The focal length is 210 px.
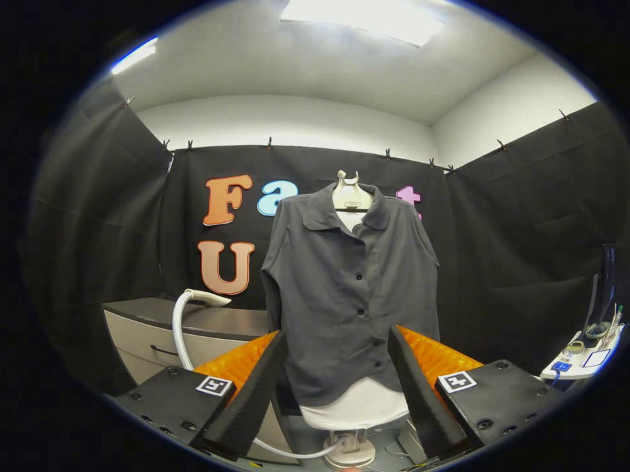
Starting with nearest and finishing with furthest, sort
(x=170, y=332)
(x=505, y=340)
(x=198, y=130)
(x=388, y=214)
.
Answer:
(x=170, y=332) < (x=388, y=214) < (x=505, y=340) < (x=198, y=130)

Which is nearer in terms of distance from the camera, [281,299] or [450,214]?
[281,299]

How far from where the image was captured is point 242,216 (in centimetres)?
113.4

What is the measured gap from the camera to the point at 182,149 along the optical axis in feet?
3.925

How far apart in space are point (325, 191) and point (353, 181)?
0.101m

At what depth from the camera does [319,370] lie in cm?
42.0

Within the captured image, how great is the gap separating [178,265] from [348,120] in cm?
244.4

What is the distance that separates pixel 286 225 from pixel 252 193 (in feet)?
2.394

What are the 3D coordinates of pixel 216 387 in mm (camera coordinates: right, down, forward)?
(-45, 72, 61)

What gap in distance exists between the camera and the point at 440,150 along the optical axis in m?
2.269

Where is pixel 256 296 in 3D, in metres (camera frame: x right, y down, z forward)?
(-0.313, 0.362, 1.068)

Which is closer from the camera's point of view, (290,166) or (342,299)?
(342,299)

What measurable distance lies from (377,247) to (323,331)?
0.920ft

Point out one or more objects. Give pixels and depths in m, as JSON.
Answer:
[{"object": "grey shirt", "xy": [349, 288], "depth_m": 0.500}]

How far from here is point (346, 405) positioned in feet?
1.257

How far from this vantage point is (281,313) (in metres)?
0.468

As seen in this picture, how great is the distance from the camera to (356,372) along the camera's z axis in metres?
0.431

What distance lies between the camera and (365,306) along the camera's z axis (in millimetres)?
488
